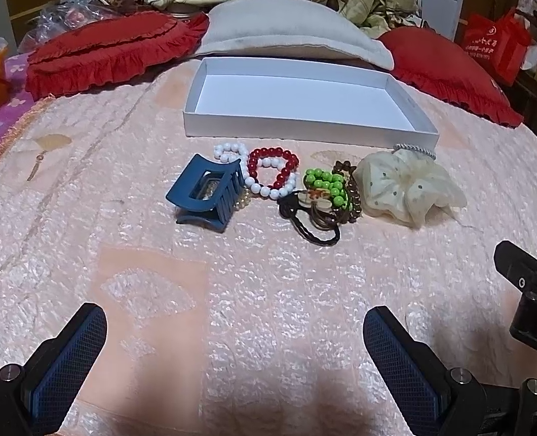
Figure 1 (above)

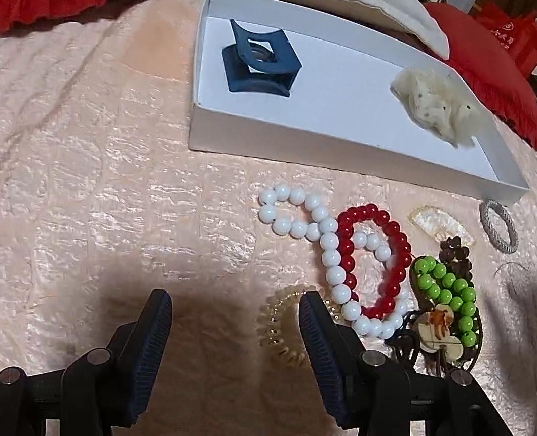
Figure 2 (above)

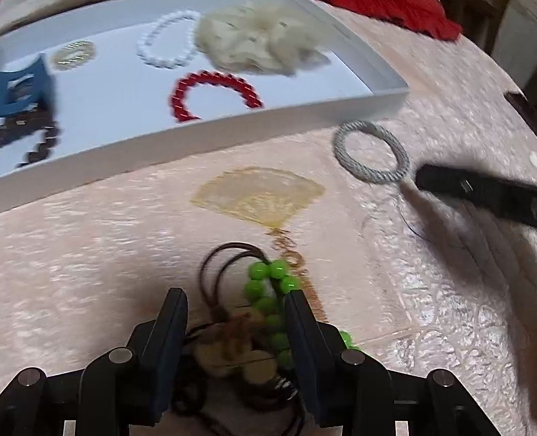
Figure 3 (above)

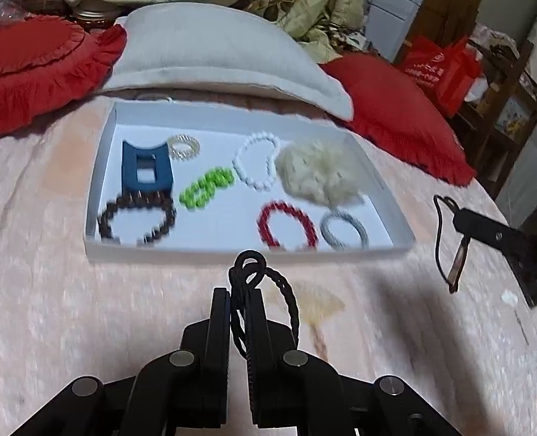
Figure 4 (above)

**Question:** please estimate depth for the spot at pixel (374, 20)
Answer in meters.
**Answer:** Approx. 1.072 m

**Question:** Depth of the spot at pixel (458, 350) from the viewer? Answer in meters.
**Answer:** Approx. 0.289 m

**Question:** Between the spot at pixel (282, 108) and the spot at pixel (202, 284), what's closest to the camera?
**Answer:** The spot at pixel (202, 284)

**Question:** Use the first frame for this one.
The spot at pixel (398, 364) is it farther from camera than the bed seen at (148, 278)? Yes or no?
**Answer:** No

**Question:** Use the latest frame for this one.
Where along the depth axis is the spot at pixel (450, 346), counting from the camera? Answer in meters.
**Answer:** Approx. 0.289 m

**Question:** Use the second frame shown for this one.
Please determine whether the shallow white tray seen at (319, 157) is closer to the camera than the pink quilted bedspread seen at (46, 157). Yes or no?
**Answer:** No

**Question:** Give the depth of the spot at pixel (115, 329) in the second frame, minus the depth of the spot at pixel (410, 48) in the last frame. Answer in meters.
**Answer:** -1.059 m

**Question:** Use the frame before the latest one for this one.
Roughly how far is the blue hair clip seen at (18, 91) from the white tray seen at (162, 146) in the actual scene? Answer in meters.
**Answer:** Approx. 0.133 m

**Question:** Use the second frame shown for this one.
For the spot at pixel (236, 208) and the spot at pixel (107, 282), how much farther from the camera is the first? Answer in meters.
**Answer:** Approx. 0.040 m

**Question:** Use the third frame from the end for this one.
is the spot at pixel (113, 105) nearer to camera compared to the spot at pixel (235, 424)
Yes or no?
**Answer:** No

